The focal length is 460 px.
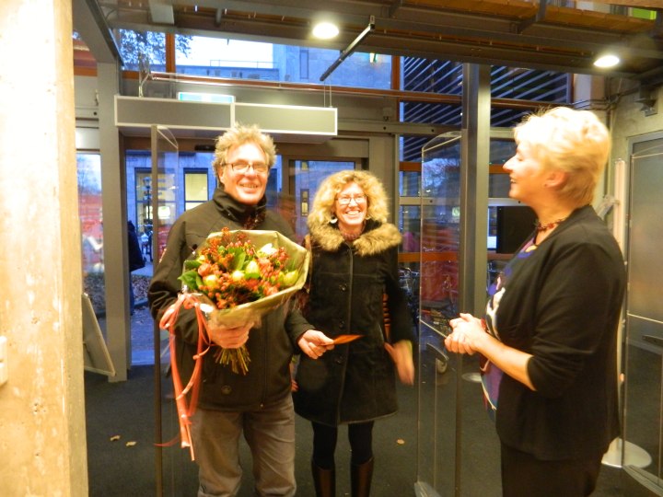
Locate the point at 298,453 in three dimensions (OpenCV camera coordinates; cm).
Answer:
(-21, 131, 296)

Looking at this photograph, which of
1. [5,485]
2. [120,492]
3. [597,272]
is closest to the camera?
[597,272]

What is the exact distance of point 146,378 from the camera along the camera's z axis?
4305 mm

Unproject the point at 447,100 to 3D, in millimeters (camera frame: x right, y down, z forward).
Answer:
(1310, -1662, 5207)

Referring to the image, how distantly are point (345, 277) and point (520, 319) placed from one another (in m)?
0.80

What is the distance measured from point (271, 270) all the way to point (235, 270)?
101 millimetres

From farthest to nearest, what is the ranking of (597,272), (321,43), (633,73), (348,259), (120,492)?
1. (633,73)
2. (321,43)
3. (120,492)
4. (348,259)
5. (597,272)

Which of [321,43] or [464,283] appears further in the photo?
[321,43]

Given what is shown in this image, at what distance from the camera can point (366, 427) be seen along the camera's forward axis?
77.7 inches

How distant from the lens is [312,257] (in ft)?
6.22

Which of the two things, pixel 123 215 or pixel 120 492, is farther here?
pixel 123 215

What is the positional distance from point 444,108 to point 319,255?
4025mm

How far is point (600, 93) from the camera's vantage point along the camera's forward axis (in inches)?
200

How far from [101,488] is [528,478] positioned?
235 cm

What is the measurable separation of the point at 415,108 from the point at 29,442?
16.1ft

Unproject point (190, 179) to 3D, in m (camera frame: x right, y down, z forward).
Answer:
(-1.48, -0.72, 4.84)

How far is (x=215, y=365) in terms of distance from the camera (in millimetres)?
1562

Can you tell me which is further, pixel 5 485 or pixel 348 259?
pixel 348 259

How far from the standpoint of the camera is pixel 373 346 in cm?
191

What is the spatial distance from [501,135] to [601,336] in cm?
435

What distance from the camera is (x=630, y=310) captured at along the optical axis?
2693 mm

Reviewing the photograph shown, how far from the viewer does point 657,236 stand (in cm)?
252

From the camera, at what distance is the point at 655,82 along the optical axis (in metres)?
4.38
